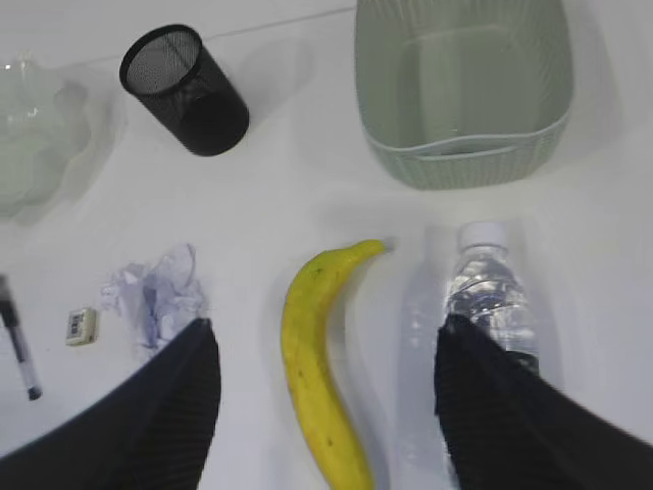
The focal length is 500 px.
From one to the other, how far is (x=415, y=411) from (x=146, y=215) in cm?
32.5

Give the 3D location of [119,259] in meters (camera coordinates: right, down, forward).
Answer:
(-0.208, 0.033, 0.501)

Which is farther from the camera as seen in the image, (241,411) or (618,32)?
(618,32)

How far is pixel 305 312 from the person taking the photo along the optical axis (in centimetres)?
38.5

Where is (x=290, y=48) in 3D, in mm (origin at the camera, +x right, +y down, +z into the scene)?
(-43, -196, 554)

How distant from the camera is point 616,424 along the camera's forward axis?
33.1 centimetres

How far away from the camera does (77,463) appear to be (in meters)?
0.064

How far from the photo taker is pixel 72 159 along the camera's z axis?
22.82 inches

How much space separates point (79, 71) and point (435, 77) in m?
0.452

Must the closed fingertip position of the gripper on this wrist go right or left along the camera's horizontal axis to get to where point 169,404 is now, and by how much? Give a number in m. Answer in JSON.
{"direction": "left", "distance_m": 0.026}

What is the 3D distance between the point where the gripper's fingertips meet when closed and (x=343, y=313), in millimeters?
296

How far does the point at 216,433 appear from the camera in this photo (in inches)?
15.94

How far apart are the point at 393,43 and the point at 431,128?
0.331 feet

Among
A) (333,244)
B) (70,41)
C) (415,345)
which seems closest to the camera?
(415,345)

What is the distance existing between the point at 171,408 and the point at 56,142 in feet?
1.896

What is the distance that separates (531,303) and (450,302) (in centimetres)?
6.4

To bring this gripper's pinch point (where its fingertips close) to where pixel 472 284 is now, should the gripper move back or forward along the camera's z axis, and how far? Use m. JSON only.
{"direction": "forward", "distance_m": 0.233}

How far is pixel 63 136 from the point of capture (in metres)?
0.571

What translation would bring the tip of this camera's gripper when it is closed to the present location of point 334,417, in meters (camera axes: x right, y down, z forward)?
(0.005, 0.107, 0.229)

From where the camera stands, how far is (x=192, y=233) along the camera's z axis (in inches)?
19.28

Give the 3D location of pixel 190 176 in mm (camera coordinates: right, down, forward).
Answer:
(-144, -52, 520)

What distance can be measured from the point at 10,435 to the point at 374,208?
0.390m

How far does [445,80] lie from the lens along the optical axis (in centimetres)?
47.6

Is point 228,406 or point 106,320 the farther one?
point 106,320

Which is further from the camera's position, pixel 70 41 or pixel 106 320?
pixel 70 41

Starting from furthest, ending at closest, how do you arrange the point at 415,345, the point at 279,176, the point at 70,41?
1. the point at 70,41
2. the point at 279,176
3. the point at 415,345

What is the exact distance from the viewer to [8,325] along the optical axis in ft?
1.656
